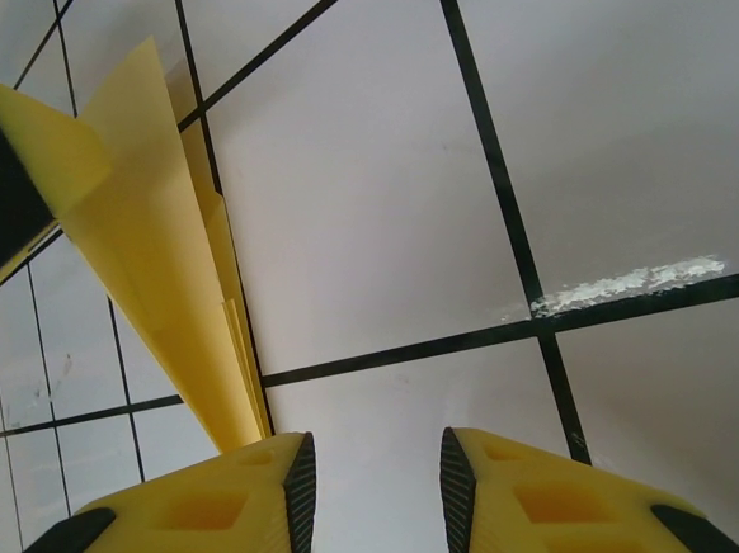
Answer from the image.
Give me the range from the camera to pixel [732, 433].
Close to 3.5 in.
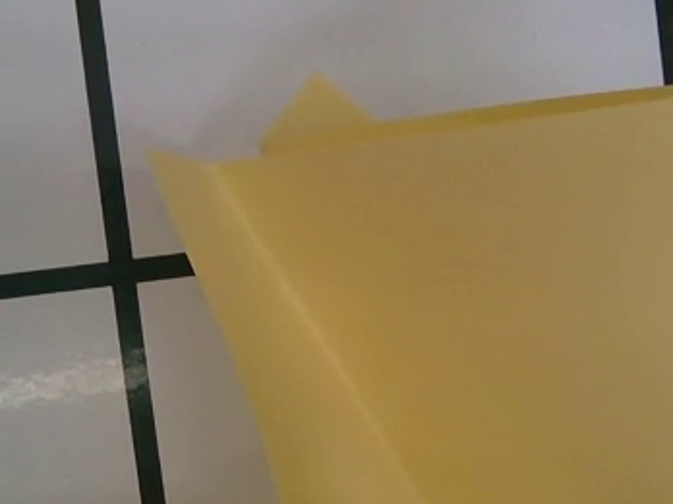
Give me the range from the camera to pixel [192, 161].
Close to 5.0 in.
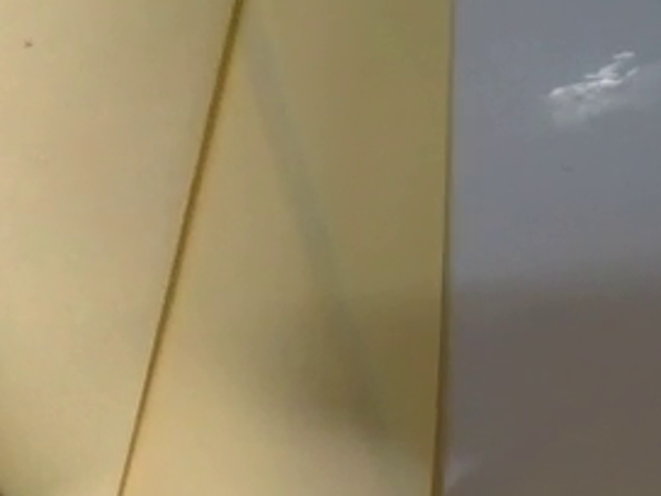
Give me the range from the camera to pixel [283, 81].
Close to 3.6 in.
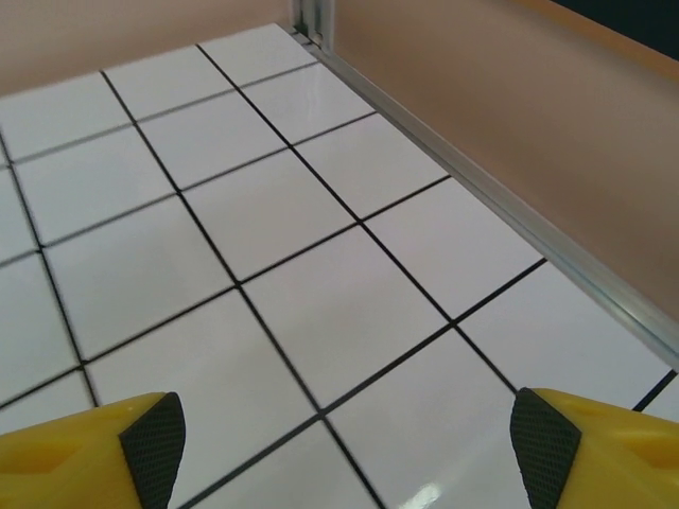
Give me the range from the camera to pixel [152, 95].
Close to 15.5 in.
